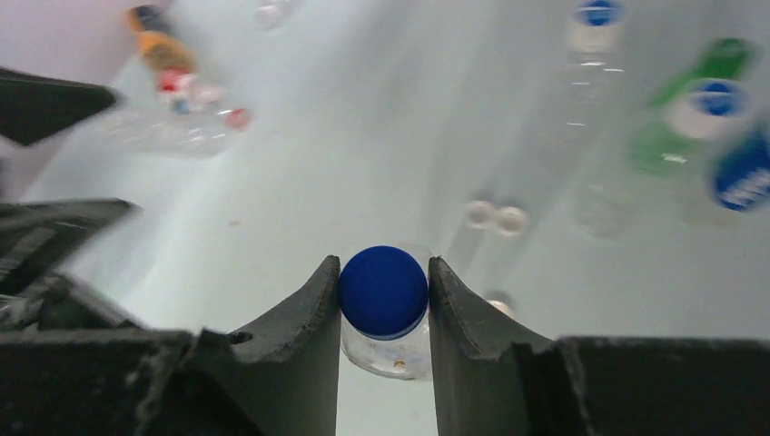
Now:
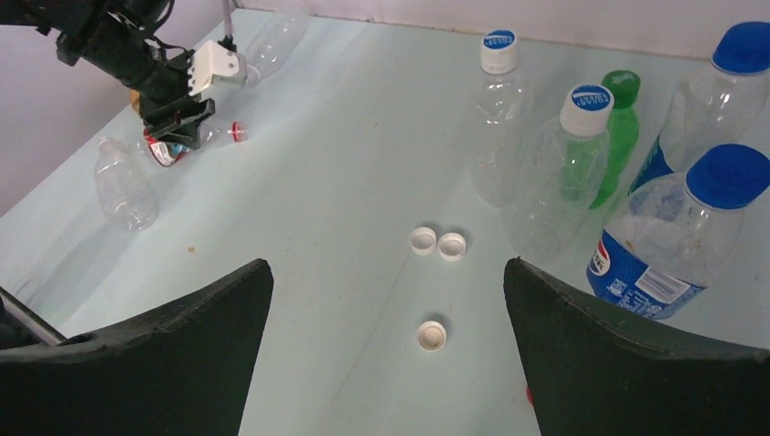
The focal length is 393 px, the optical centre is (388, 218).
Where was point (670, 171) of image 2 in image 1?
out of view
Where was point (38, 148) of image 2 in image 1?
hidden
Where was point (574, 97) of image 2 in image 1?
[699, 98]
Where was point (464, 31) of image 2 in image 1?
out of view
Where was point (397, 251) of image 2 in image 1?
[452, 224]
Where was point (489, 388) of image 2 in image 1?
hidden
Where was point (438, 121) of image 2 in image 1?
[486, 73]
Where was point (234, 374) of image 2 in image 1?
on the gripper
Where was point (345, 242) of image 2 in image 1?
[397, 215]
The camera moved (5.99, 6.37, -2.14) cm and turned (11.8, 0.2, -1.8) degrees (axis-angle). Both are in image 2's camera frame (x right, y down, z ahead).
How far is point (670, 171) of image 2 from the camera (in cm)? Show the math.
Same point in image 1: out of view, so can't triangulate
Depth by eye ≈ 29.6 cm
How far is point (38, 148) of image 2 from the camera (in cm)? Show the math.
Same point in image 1: hidden, so can't triangulate
Depth by eye ≈ 69.6 cm
